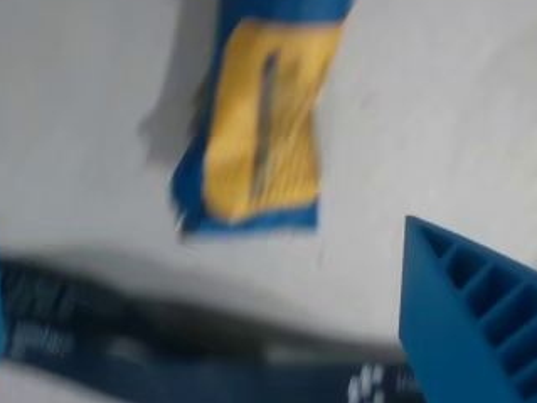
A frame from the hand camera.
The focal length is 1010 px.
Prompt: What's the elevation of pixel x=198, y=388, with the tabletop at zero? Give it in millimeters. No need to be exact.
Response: 19 millimeters.

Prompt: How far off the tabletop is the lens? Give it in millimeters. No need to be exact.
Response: 268 millimeters.

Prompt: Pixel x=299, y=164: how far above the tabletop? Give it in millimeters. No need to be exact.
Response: 28 millimeters.

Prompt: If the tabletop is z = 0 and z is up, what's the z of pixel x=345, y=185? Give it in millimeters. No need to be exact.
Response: 0 millimeters.

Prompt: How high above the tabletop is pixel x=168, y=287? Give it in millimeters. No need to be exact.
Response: 0 millimeters.

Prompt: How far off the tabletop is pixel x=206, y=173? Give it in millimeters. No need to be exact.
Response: 27 millimeters.

